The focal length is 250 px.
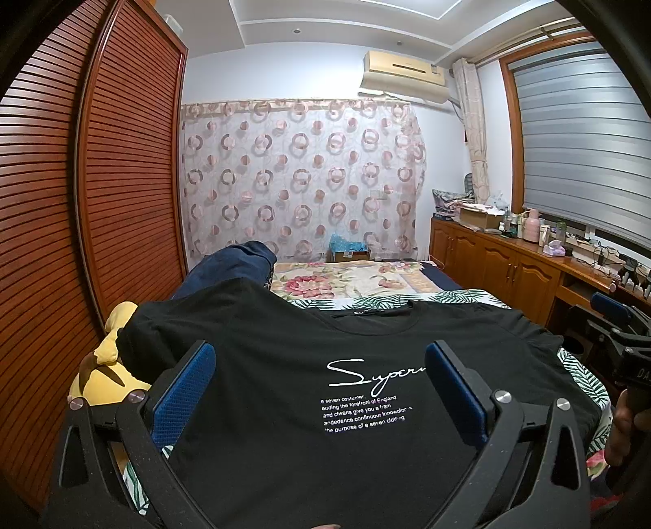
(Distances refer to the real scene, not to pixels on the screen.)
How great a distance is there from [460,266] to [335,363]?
76.56 inches

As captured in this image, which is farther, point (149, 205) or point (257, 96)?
point (257, 96)

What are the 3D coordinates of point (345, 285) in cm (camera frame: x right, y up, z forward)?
(13.4, -5.3, 131.2)

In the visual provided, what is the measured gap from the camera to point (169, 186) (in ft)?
3.485

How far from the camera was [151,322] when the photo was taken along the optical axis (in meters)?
0.269

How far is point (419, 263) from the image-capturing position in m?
1.654

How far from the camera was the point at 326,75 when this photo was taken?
1778 millimetres

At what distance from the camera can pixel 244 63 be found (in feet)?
5.456

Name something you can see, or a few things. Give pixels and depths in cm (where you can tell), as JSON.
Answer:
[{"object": "black T-shirt", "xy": [309, 407], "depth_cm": 25.3}, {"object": "bed", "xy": [365, 281], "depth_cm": 136.5}, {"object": "slatted wardrobe", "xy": [102, 183]}, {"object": "yellow plush toy", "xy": [102, 366]}]

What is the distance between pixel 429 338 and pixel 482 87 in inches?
104.11

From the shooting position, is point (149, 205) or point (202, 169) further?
point (202, 169)

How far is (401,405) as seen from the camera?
252 millimetres

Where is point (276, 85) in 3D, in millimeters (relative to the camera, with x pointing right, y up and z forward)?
(-384, 1695, 1779)

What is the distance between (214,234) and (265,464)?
224.4 cm

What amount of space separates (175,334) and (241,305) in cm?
10.0

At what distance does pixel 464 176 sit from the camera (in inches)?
85.33

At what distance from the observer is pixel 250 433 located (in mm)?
214

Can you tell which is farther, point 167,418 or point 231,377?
point 231,377
